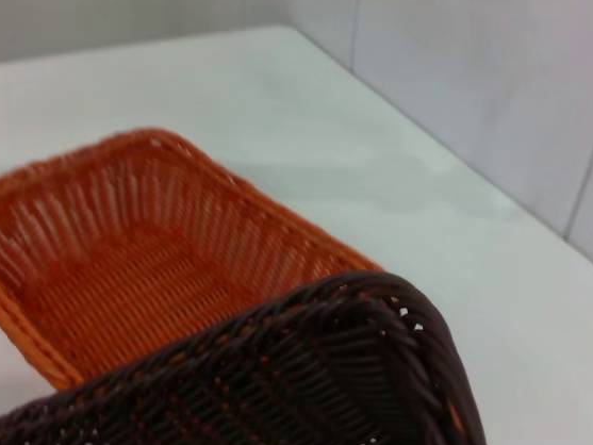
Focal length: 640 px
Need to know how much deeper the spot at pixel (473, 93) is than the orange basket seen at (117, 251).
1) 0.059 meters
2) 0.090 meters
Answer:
2) 0.090 meters
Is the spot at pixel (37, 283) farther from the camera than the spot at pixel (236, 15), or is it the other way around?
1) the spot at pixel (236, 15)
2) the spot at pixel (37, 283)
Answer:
1) the spot at pixel (236, 15)
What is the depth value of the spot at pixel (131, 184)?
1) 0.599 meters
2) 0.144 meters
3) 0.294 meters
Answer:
1) 0.599 meters
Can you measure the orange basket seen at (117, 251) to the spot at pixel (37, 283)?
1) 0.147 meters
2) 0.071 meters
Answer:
2) 0.071 meters
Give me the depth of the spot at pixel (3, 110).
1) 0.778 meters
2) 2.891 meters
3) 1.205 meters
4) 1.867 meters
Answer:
1) 0.778 meters
